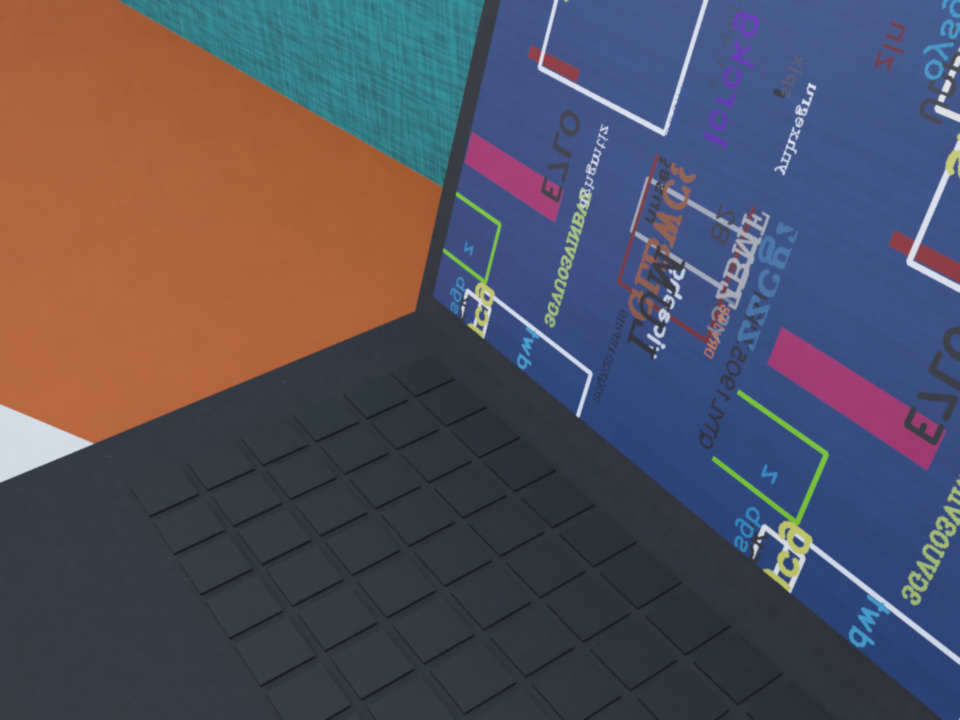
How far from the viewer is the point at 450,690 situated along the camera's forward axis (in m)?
0.294

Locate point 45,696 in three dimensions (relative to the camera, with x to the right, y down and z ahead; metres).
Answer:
(-0.112, 0.087, 0.298)

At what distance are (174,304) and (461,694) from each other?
232 millimetres

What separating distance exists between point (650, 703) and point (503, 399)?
0.127 meters

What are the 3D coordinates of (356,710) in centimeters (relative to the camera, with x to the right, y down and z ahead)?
(-3.1, 8.9, 29.1)

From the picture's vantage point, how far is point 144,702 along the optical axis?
29.5 centimetres

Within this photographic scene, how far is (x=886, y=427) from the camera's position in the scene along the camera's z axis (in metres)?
0.277

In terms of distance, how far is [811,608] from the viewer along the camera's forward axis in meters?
0.301

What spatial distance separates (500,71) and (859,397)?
0.165 meters

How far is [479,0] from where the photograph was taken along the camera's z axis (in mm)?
452

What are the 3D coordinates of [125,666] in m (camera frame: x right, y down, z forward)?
(-0.094, 0.081, 0.305)

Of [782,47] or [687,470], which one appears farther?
[687,470]

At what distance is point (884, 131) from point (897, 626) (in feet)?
0.391

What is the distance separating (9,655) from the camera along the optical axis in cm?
30.9

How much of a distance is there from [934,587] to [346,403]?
0.643 ft

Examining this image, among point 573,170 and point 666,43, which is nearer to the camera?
point 666,43

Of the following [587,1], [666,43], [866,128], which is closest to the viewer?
[866,128]

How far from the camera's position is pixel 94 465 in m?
0.368

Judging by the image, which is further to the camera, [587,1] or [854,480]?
[587,1]

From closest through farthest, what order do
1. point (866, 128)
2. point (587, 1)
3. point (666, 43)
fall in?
point (866, 128) → point (666, 43) → point (587, 1)

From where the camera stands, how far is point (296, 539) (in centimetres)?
33.8

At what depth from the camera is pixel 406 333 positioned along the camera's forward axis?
0.419m

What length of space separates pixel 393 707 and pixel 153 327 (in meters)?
0.215
